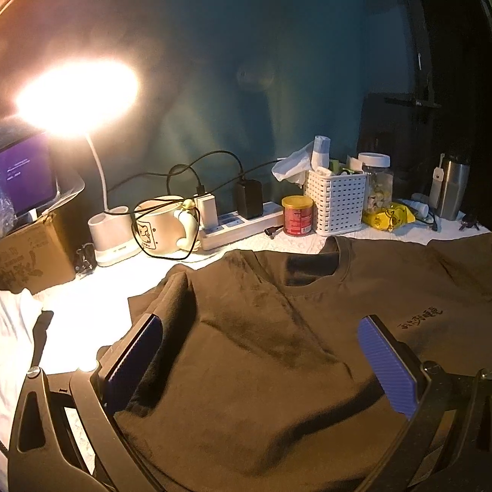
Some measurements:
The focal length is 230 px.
To swap the mug at pixel 160,227 and the power strip at pixel 239,227, which way should someone at the camera slide the power strip at pixel 239,227, left or right? Answer: Left
To put the jar at pixel 376,182 at the image centre by sliding the object itself, should it move right or left? Answer: Left
If this shot were printed on clear film and looked at from the front, would the jar at pixel 376,182 appear on the right or left of the red can at pixel 297,215? Answer: Right
